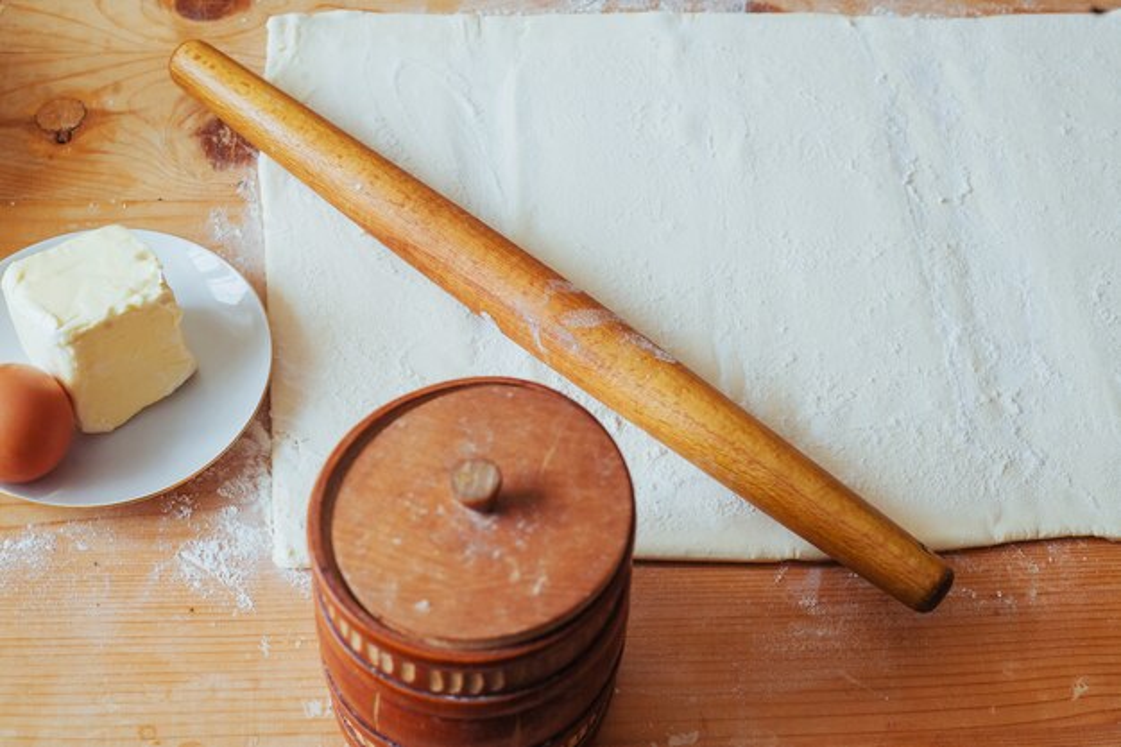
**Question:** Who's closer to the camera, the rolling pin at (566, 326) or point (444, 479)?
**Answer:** point (444, 479)

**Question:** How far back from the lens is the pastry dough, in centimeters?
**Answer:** around 74 centimeters

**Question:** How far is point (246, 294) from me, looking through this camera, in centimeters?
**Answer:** around 71 centimeters

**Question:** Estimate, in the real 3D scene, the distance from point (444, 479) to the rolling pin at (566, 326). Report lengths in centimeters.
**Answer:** around 13 centimeters

